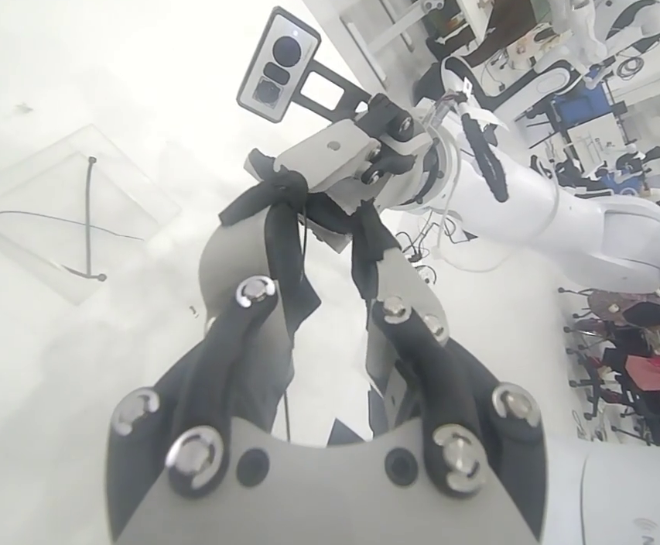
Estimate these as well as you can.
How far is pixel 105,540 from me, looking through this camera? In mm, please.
266
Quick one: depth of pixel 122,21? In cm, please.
31.7
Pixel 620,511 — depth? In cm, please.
28.5
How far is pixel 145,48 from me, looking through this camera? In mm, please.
330
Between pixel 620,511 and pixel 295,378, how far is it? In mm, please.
285
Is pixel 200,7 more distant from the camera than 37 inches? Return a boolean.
false
